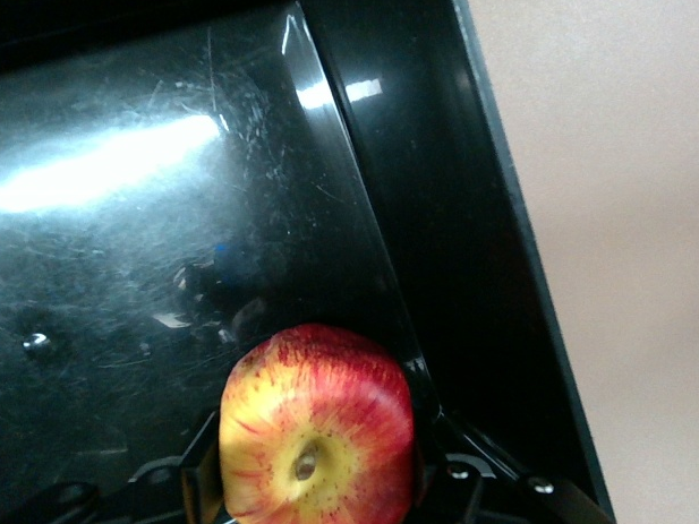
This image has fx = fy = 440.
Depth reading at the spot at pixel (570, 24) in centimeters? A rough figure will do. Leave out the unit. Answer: 22
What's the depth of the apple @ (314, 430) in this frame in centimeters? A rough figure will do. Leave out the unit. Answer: 13
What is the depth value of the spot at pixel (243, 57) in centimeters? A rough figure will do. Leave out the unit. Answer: 18
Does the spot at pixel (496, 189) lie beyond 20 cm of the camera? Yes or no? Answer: no
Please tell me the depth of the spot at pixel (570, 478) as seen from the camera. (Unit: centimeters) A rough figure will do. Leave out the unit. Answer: 14
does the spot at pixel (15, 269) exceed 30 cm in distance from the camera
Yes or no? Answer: no
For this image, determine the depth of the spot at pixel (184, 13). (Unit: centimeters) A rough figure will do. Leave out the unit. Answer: 17
